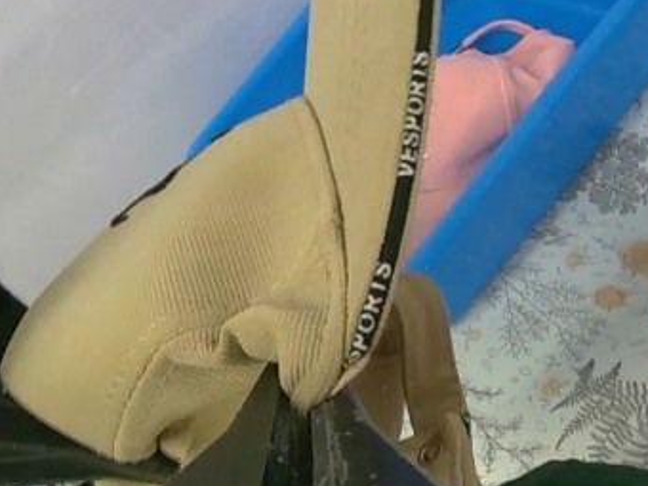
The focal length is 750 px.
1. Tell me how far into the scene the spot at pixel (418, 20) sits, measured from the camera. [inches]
4.7 in
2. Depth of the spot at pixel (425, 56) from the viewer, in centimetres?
12.0 cm
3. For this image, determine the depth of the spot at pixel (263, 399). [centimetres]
11.5 cm
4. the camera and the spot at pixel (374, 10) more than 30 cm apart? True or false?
False
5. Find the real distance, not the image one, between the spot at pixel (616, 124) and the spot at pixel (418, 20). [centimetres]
55.8 cm
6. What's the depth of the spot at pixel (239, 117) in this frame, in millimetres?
721 mm
